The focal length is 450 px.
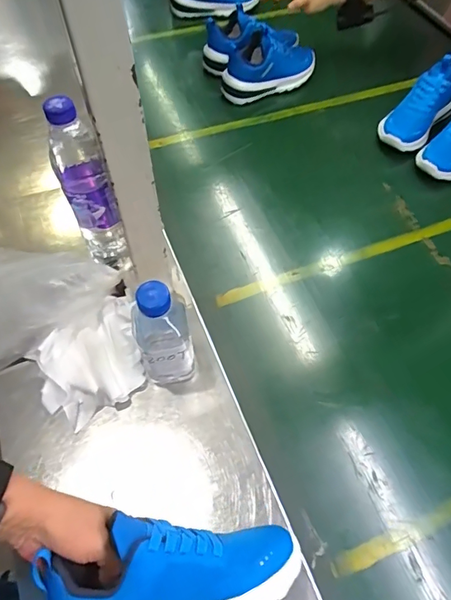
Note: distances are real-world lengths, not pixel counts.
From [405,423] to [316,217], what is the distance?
34.2 centimetres

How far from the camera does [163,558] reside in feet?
1.105

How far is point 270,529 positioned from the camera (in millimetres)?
394

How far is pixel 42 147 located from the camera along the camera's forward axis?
0.751m

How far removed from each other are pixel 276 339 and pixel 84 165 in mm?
332

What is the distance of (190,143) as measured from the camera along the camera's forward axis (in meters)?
0.792

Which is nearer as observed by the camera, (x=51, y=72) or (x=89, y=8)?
(x=89, y=8)

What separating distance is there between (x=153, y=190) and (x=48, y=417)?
11.46 inches

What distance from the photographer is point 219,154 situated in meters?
0.782

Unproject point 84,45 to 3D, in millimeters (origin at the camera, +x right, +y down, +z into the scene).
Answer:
(-98, -177, 309)

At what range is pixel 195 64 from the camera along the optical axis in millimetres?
908

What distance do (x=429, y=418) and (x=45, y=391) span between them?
46.0 centimetres

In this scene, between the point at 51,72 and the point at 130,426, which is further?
the point at 51,72

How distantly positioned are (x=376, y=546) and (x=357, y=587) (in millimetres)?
45

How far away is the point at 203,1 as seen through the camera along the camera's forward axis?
36.95 inches

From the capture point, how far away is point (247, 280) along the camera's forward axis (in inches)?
25.26

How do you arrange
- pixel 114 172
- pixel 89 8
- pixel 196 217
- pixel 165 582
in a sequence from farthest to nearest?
pixel 196 217, pixel 114 172, pixel 165 582, pixel 89 8

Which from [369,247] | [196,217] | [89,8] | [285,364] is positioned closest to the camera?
[89,8]

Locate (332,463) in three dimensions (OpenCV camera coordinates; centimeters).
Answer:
(12.2, 18.8, 51.1)

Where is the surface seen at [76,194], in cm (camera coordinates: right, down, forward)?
(-17.6, -12.5, 52.5)

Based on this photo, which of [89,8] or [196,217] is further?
[196,217]

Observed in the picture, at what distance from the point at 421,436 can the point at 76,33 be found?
53.3 centimetres

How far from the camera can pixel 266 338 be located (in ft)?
1.950
